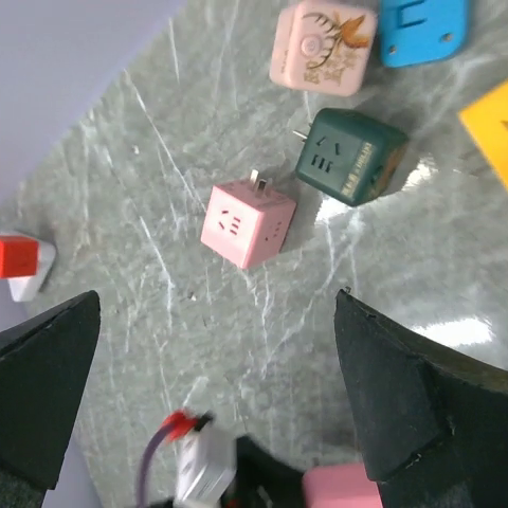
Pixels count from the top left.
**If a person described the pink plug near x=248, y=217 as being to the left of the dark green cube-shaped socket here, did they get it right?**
yes

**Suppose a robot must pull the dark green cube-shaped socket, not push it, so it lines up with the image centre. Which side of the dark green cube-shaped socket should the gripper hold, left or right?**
left

